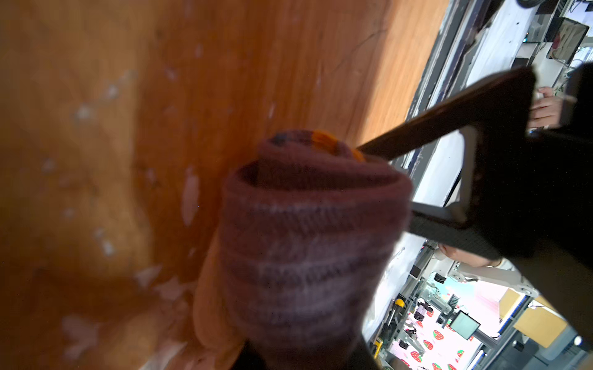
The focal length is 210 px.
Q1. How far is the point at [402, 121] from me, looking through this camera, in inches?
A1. 5.7 in

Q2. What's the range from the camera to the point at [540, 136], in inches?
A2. 2.8 in

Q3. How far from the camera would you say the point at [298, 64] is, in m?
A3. 0.067 m

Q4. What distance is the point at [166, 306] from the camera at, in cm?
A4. 6.7 cm

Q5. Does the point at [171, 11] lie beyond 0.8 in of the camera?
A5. yes

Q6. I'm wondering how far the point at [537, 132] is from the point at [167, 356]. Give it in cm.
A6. 15.4 cm

